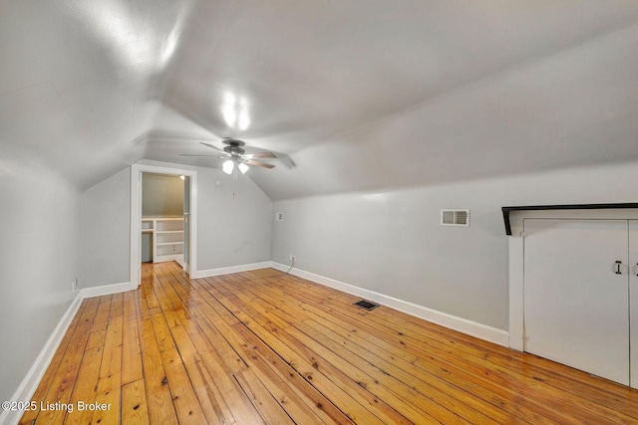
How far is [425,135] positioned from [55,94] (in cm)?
261

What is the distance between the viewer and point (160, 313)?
2.98 metres

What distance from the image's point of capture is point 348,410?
1.53 m

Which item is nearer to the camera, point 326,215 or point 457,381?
point 457,381

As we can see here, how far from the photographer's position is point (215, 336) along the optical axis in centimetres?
242

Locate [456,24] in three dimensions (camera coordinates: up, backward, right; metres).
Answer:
(0.98, -1.20, 0.71)

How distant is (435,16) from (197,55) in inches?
53.5

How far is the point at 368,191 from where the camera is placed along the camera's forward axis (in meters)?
3.49

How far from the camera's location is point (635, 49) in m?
1.23

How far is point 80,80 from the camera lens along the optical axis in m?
1.16

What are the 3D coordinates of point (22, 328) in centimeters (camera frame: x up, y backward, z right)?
(-80, -157, -202)

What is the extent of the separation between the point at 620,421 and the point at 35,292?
420cm

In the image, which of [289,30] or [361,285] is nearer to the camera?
[289,30]

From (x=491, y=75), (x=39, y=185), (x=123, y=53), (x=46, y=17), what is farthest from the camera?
(x=39, y=185)

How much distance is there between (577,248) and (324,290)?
3072 mm

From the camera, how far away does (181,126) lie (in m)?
2.59

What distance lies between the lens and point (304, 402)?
160 cm

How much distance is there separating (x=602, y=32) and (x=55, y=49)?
99.8 inches

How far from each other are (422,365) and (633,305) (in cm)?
165

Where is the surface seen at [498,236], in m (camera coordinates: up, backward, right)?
(-0.24, -2.34, 1.83)

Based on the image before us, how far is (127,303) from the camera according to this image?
332cm

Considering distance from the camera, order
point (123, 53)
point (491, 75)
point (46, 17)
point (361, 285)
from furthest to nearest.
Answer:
point (361, 285) > point (491, 75) > point (123, 53) > point (46, 17)

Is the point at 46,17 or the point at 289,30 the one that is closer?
the point at 46,17
